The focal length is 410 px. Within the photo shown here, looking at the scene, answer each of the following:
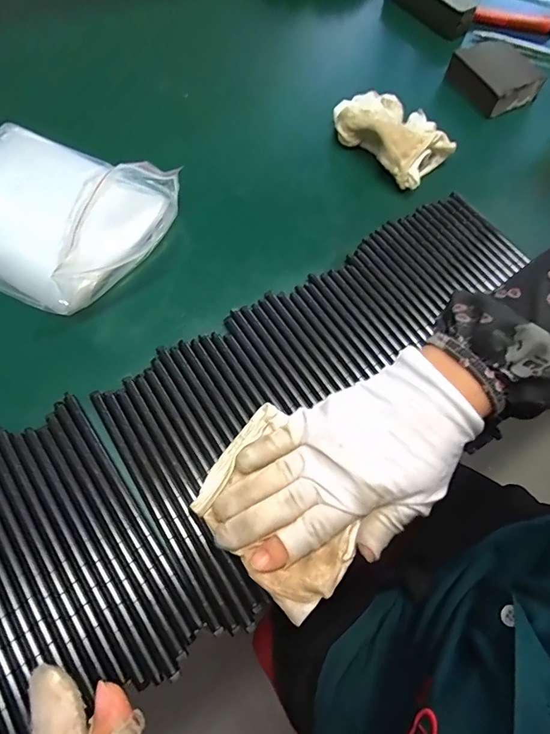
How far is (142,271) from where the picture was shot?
344 mm

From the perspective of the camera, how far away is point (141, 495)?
26.5 cm

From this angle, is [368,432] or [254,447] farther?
[254,447]

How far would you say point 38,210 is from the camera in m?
0.342

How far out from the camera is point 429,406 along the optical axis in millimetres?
233

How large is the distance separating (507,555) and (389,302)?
7.91 inches

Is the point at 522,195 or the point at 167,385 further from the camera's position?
the point at 522,195

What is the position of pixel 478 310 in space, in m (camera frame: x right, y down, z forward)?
(0.118, -0.033, 0.240)

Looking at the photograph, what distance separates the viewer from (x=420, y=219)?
1.206ft

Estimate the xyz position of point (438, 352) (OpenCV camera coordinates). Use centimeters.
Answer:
(9.7, -0.9, 24.6)

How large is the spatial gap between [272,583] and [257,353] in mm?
152

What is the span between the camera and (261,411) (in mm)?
283

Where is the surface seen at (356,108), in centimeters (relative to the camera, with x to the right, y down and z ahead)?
(8.0, -25.5, 40.7)

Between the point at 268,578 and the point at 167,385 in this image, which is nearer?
the point at 268,578

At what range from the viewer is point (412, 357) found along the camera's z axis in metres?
0.254

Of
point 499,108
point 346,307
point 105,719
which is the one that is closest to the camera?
point 105,719

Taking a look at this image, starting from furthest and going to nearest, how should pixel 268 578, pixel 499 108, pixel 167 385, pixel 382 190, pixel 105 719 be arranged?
1. pixel 499 108
2. pixel 382 190
3. pixel 167 385
4. pixel 268 578
5. pixel 105 719

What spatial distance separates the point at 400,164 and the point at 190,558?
365 millimetres

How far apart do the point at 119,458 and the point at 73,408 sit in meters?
0.051

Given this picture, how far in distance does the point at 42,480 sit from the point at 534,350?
0.993ft

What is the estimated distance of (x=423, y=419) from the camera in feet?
0.761

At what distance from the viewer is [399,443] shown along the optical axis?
232mm

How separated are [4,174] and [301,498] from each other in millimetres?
358
